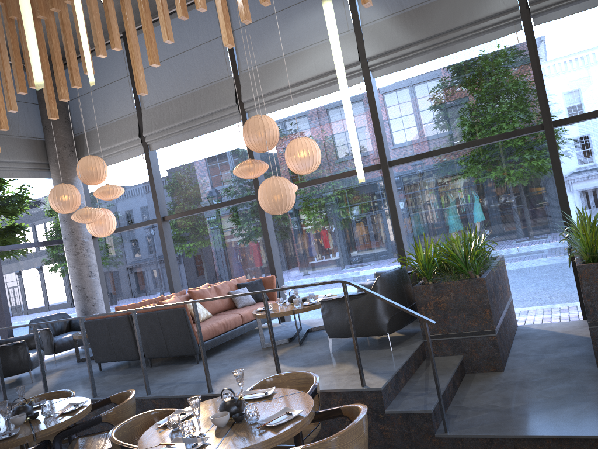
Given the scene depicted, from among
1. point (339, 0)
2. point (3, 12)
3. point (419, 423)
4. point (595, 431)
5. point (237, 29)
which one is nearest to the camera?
point (595, 431)

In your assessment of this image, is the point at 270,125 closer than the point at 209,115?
Yes

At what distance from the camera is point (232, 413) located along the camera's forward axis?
10.5 feet

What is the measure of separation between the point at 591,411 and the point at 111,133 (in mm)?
8431

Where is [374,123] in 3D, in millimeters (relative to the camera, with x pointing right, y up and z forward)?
(1044, 1399, 7149)

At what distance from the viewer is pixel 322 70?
24.3ft

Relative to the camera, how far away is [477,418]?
3930 mm

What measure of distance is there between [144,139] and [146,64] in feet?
4.20

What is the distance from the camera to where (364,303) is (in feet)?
16.7

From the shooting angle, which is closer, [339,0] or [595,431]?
[595,431]

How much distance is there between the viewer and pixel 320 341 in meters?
6.04

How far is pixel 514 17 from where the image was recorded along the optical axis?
627 centimetres

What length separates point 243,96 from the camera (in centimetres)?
802

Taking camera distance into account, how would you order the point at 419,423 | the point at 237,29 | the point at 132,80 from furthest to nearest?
the point at 132,80, the point at 237,29, the point at 419,423

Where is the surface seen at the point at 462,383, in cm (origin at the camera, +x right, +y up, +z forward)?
(150, -146, 477)

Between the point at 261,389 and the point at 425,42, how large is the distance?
5048 millimetres

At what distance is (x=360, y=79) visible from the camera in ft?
23.7

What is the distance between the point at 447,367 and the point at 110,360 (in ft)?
14.1

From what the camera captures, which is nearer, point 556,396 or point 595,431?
point 595,431

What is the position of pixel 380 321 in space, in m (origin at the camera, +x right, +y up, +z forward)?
(0.79, -0.93, 5.01)

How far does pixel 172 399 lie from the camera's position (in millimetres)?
4911

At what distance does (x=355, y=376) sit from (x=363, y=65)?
4.48 meters

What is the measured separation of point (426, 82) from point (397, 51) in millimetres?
566
